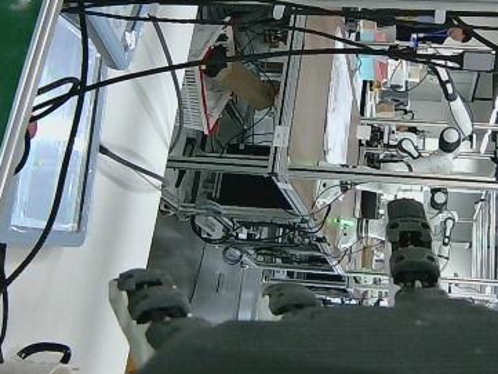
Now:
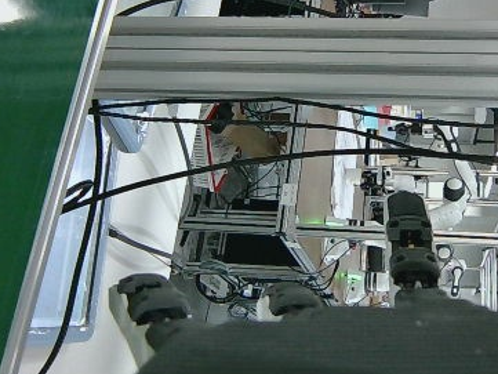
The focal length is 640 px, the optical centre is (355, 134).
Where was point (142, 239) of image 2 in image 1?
[133, 160]
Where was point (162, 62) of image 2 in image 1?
out of view
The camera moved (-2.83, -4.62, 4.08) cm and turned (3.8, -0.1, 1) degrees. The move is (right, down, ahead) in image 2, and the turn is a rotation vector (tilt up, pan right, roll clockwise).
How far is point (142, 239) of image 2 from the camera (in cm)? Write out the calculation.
Same point in image 1: (133, 160)
Lens distortion: small
Corrected for the turn = (133, 160) rotated by (-3.8, 0.1, -1) degrees = (134, 207)
Parallax in y = 207 - 239 = -32 px
Pixels from centre = 207 - 134 = 73 px
Depth = (focal length * move down - pixels from centre * move ahead) / parallax = (640 * (-4.62) - 73 * 4.08) / (-32) = (-2956.8 - 297.84) / (-32) = -3254.64 / (-32) = 101.7 cm
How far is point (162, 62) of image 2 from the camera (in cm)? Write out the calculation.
Same point in image 1: out of view, so can't triangulate
Depth by eye: about 47.9 cm
